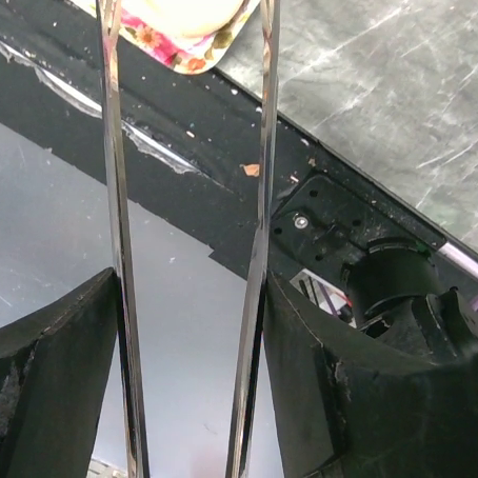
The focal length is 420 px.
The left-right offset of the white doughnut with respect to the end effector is 8mm left.
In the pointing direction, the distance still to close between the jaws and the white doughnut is 149mm.
